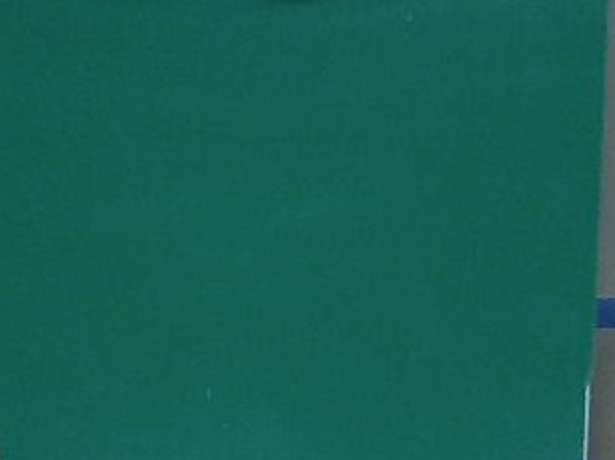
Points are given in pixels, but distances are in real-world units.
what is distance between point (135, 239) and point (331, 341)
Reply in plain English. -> Point (331, 341) lies at a distance from point (135, 239) of about 5.3 cm.
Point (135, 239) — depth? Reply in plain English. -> The depth of point (135, 239) is 22.3 cm.
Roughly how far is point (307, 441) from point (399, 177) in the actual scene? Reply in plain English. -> Straight-line distance, point (307, 441) to point (399, 177): 7.0 cm.
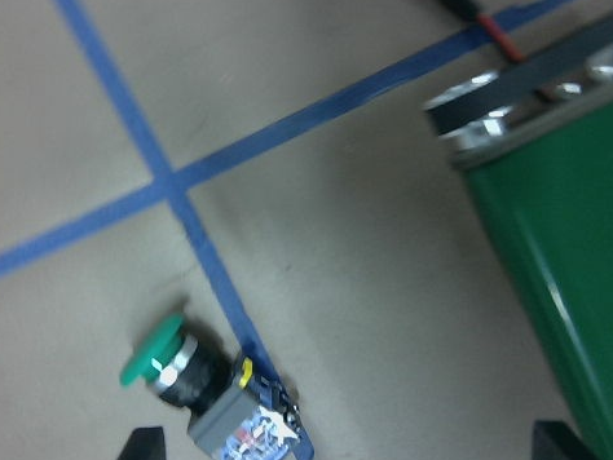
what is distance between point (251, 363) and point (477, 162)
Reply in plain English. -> Point (477, 162) lies at a distance from point (251, 363) of about 12.9 cm.
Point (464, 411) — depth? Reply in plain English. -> The depth of point (464, 411) is 27.4 cm.
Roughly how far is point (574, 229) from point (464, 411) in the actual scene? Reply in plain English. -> Straight-line distance, point (574, 229) to point (464, 411): 10.5 cm.
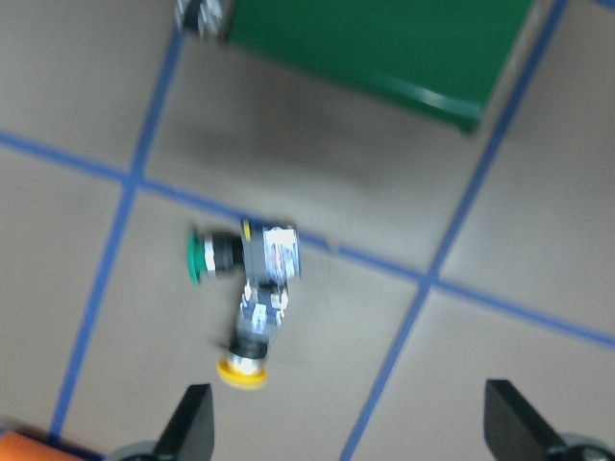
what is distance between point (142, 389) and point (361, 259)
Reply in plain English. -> Point (361, 259) lies at a distance from point (142, 389) of about 21.0 cm.
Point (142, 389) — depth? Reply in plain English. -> The depth of point (142, 389) is 36.8 cm.
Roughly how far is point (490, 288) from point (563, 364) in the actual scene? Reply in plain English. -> Straight-line distance, point (490, 288) to point (563, 364): 10.0 cm.
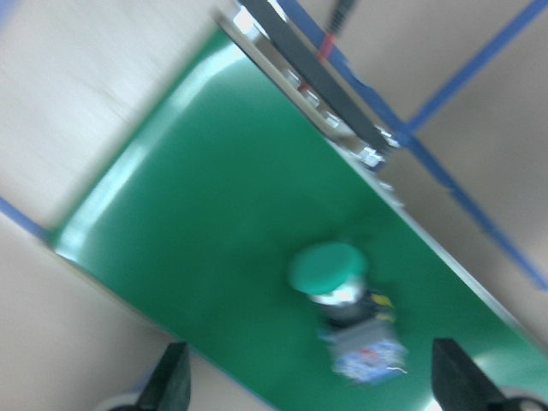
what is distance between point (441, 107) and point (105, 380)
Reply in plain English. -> Point (105, 380) lies at a distance from point (441, 107) of about 34.8 cm.
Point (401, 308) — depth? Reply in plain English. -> The depth of point (401, 308) is 24.5 cm.
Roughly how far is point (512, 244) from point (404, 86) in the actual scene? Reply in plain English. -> Straight-line distance, point (512, 244) to point (404, 86): 15.5 cm.
